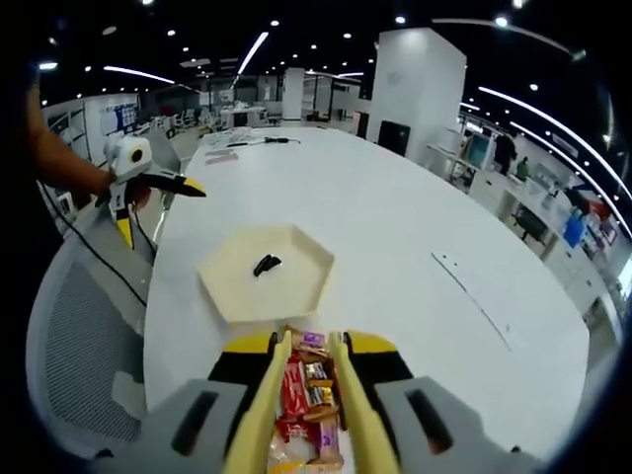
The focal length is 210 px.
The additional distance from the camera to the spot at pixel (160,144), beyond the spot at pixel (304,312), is eighty-six centimetres.
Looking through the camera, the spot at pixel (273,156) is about eighty-five centimetres away.
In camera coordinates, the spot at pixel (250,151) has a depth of ninety-one centimetres.
